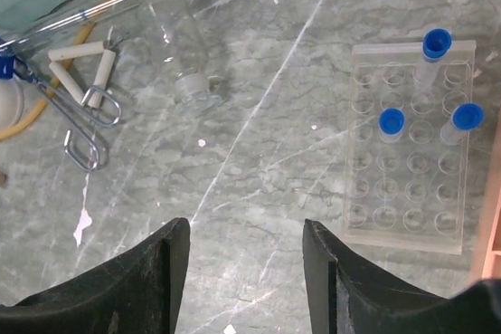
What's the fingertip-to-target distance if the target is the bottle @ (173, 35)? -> 25.0cm
